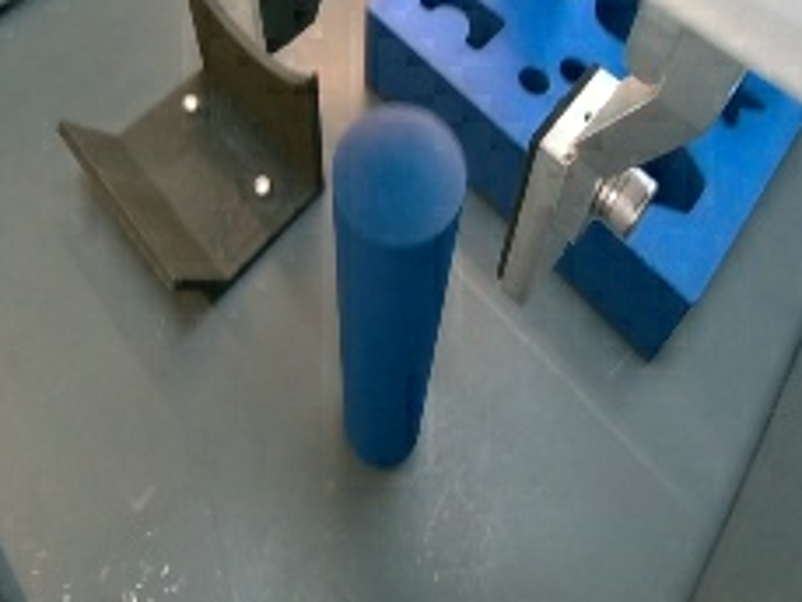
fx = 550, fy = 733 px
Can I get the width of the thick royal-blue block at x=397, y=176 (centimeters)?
about 3.5 centimeters
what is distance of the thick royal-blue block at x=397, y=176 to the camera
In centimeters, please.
about 16.3 centimeters
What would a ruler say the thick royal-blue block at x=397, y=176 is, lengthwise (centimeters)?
about 14.5 centimeters
